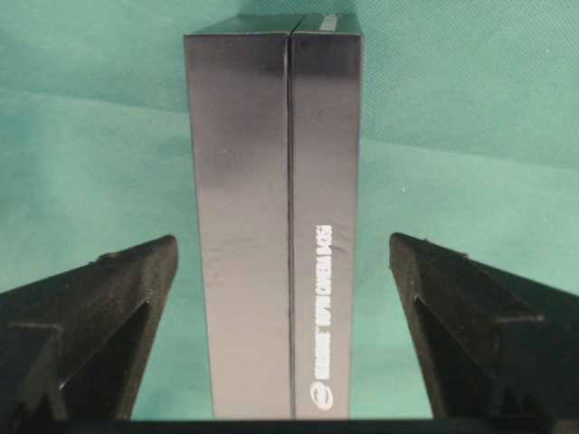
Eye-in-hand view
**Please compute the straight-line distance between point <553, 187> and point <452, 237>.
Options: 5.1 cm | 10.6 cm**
5.1 cm

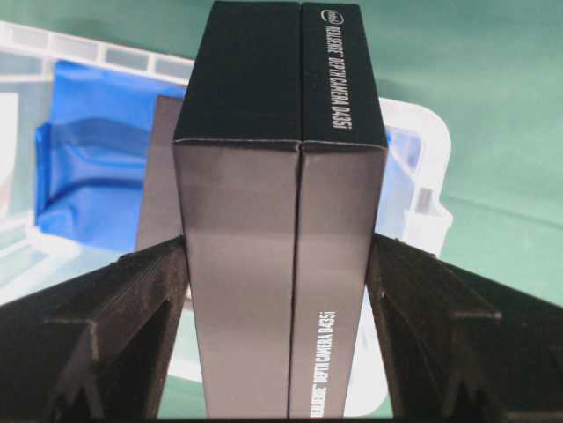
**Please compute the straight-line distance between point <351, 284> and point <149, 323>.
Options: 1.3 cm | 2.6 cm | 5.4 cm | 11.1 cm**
5.4 cm

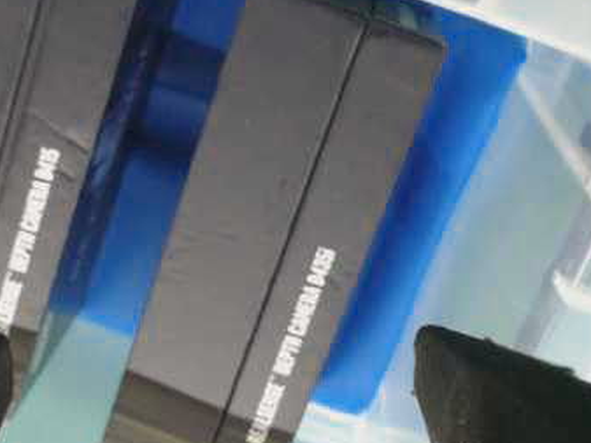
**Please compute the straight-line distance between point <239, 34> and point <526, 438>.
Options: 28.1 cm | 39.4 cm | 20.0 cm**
20.0 cm

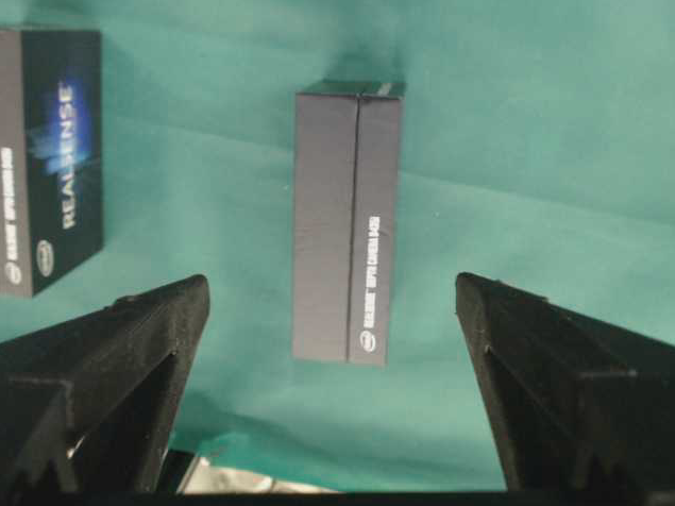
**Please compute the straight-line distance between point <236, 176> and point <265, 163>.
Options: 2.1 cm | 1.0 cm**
2.1 cm

